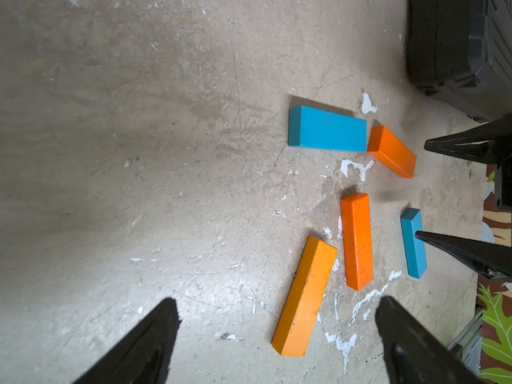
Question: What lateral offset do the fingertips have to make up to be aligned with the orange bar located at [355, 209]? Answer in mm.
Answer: To line the gripper up with the orange bar located at [355, 209], it needs to move 73 millimetres to the right.

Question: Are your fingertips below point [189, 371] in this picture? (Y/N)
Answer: N.

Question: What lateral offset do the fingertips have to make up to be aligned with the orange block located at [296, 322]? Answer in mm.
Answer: To line the gripper up with the orange block located at [296, 322], it needs to move 12 millimetres to the right.

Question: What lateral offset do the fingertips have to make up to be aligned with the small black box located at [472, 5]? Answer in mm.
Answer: To line the gripper up with the small black box located at [472, 5], it needs to move 201 millimetres to the right.

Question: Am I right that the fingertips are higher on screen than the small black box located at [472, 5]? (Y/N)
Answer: N.

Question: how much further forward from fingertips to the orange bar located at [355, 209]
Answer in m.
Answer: Only counting the approach direction, the orange bar located at [355, 209] is forward of the fingertip plane by 0.131 metres.

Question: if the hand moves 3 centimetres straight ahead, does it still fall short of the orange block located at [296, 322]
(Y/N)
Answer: Y.

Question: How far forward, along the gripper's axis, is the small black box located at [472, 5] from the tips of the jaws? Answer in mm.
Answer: The fingertips would come level with the small black box located at [472, 5] after a forward move of 237 millimetres.

